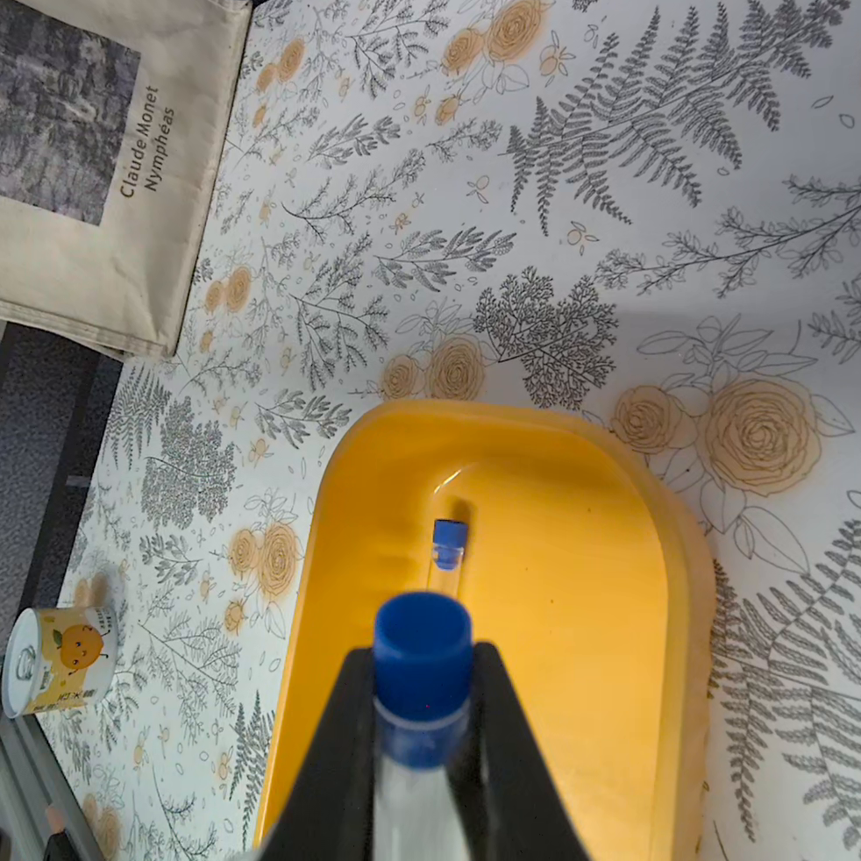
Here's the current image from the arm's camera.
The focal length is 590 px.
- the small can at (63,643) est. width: 90mm.
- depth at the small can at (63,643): 471mm.
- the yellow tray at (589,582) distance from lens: 238mm.
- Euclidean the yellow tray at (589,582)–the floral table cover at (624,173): 170mm.
